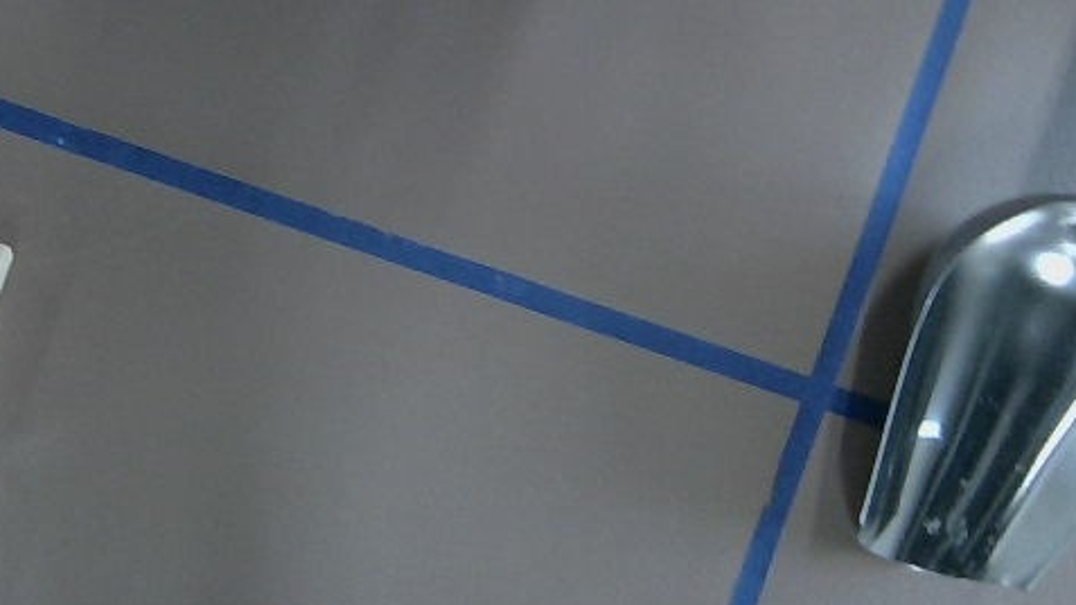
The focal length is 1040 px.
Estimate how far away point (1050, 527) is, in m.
0.362
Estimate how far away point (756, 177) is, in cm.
38.0
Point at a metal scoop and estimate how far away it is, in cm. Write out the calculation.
Location: (998, 457)
Endpoints: (968, 576), (1071, 199)
Apparent size = √((1071 - 968)² + (576 - 199)²) = 391 px
True size ≈ 13.7 cm
Depth = focal length · true size / apparent size = 1040 · 13.7 / 391 = 36.4 cm
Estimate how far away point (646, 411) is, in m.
0.378
